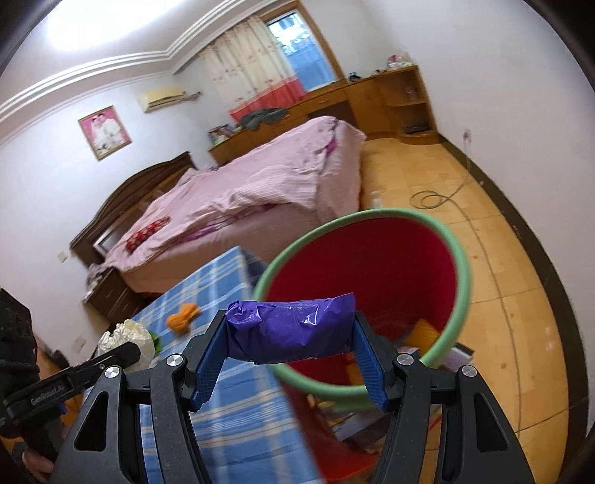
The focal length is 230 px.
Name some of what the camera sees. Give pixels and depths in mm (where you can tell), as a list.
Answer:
- purple wrapper [290, 328]: 109 mm
- cable [439, 197]

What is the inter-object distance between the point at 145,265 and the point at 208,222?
2.293 ft

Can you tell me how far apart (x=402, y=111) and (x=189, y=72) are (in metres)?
3.42

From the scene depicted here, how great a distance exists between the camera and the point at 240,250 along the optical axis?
19.25 inches

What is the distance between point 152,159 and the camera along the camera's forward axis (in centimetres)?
238.1

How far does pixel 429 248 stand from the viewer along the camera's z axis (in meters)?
0.25

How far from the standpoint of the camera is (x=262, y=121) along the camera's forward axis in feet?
9.29

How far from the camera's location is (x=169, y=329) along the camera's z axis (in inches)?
14.61

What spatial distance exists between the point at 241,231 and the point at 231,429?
31.23 inches

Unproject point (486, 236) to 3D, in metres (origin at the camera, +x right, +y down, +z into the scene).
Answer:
(0.927, -0.088, 0.804)

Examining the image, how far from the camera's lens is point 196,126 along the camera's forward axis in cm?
313.0

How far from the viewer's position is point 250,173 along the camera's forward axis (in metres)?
1.30

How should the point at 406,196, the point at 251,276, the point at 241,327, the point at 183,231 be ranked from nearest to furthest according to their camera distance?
the point at 241,327, the point at 251,276, the point at 183,231, the point at 406,196

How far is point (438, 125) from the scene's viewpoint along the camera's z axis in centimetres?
155.4

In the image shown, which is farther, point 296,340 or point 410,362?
point 296,340

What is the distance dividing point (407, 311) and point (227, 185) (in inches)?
51.21

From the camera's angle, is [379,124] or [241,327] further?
[379,124]

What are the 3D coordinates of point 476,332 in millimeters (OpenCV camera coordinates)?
(622, 263, 560)
